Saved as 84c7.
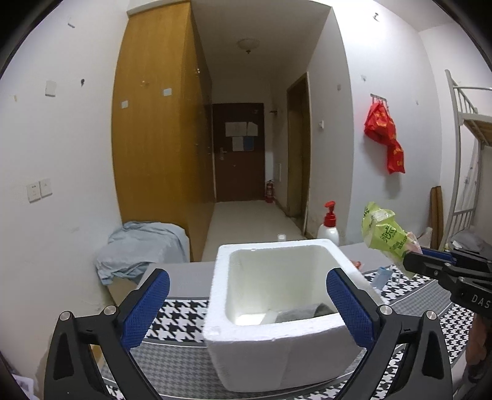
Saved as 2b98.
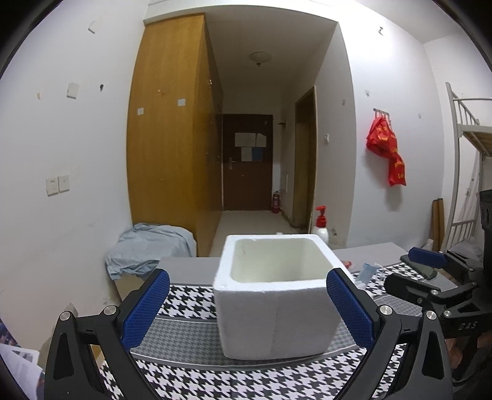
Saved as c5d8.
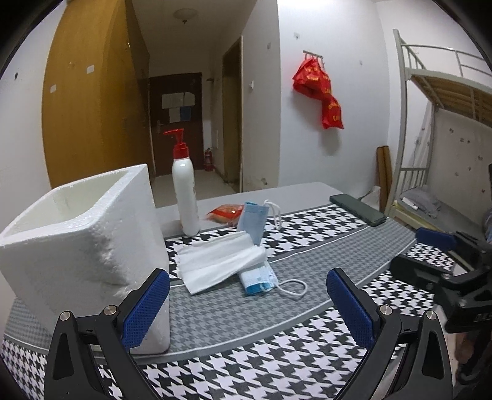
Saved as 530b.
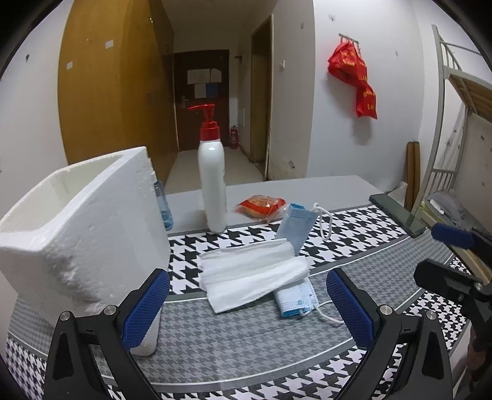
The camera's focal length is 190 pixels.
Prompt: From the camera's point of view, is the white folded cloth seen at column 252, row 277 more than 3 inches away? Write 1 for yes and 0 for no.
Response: 1

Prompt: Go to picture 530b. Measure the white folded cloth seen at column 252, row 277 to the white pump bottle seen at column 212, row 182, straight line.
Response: approx 5.4 inches

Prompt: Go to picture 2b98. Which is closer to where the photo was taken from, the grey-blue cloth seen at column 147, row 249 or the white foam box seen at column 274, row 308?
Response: Should be the white foam box.

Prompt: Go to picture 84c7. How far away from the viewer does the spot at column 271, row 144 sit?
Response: I'd say 142.5 inches.

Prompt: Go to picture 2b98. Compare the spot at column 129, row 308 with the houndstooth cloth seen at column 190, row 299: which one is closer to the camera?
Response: The spot at column 129, row 308 sits closer.

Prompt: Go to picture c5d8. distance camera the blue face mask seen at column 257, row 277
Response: Looks like 9.2 inches.

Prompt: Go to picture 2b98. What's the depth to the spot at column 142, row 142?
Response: 48.9 inches or so.

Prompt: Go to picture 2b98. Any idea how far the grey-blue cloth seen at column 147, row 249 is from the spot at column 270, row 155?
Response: Roughly 126.8 inches.

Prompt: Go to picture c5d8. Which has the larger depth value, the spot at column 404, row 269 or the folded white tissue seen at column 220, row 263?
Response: The folded white tissue seen at column 220, row 263 is deeper.

